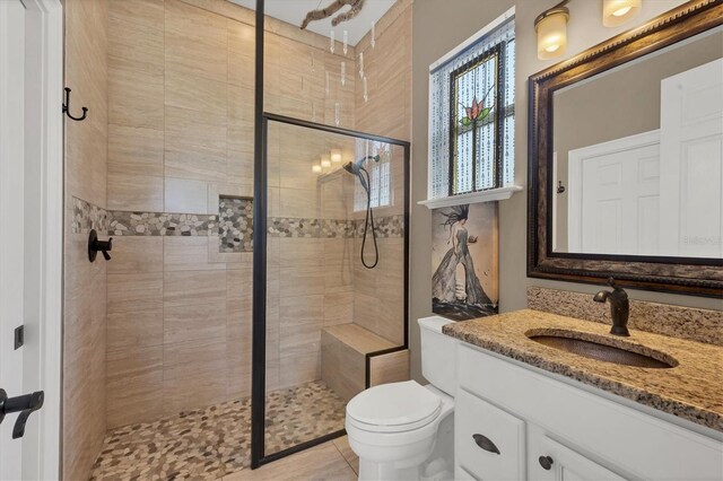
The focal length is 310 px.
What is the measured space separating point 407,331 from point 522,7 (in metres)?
2.02

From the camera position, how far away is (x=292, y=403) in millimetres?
2230

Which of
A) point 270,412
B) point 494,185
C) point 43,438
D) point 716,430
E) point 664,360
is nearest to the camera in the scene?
point 716,430

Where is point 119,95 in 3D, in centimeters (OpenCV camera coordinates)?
(-161, -97, 203)

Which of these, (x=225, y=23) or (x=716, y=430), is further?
(x=225, y=23)

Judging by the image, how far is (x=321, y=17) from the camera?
2.42 metres

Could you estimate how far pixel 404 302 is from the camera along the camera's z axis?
7.36 feet

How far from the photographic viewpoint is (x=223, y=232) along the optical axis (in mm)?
2387

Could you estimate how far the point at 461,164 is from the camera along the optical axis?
1.87m

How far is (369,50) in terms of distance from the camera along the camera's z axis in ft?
8.84

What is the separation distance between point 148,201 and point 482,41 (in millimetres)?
2378

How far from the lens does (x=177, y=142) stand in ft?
7.25

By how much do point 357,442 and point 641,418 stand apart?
1027mm

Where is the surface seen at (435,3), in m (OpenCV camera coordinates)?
(0.50, -1.59, 2.04)

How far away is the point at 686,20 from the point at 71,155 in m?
2.35

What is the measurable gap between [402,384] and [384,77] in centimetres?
232

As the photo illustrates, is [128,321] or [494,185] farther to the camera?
[128,321]

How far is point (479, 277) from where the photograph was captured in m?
1.72

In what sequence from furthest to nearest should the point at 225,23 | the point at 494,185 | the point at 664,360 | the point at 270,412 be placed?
the point at 225,23, the point at 270,412, the point at 494,185, the point at 664,360

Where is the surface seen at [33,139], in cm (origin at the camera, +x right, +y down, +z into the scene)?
(-110, -34, 102)

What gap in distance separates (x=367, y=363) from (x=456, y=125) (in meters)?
1.65

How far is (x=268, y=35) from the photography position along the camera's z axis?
2.52 meters

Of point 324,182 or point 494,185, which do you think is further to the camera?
point 324,182
